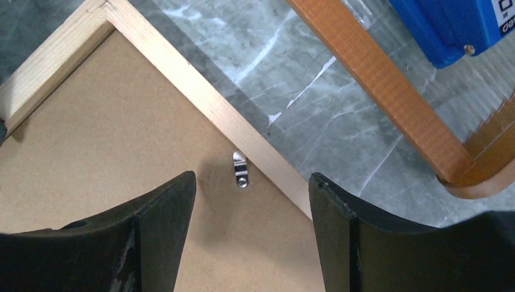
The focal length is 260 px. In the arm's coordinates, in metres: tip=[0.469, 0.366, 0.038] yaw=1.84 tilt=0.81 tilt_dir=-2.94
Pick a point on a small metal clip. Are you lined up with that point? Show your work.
Small metal clip: pixel (238, 157)
Going straight down, the gripper lands at: (251, 174)
Gap right in the image ≈ -0.008 m
Gap up in the image ≈ 0.010 m
Image right, in the arm's axes = (cos(yaw), sin(yaw)) = (cos(1.84), sin(1.84)) = (-0.266, 0.964)
Image up, in the arm's axes = (-sin(yaw), cos(yaw)) = (-0.964, -0.266)
Move = gap right * image right + gap up * image up = -0.008 * (-0.266, 0.964) + 0.010 * (-0.964, -0.266) = (-0.008, -0.010) m
Goal = tip + move = (0.469, 0.366) + (-0.008, -0.010) = (0.461, 0.356) m
Length of the move = sqrt((-0.008)^2 + (-0.010)^2) = 0.013 m
Lined up (within 0.02 m)? 0.013 < 0.02, so yes
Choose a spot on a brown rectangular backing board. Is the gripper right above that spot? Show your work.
Brown rectangular backing board: pixel (116, 132)
Going straight down, the gripper lands at: (251, 174)
Gap right in the image ≈ -0.079 m
Gap up in the image ≈ 0.026 m
Image right, in the arm's axes = (cos(yaw), sin(yaw)) = (cos(1.84), sin(1.84)) = (-0.266, 0.964)
Image up, in the arm's axes = (-sin(yaw), cos(yaw)) = (-0.964, -0.266)
Move = gap right * image right + gap up * image up = -0.079 * (-0.266, 0.964) + 0.026 * (-0.964, -0.266) = (-0.004, -0.083) m
Goal = tip + move = (0.469, 0.366) + (-0.004, -0.083) = (0.465, 0.283) m
Length of the move = sqrt((-0.004)^2 + (-0.083)^2) = 0.083 m
Lined up (within 0.02 m)? 0.083 >= 0.02, so no
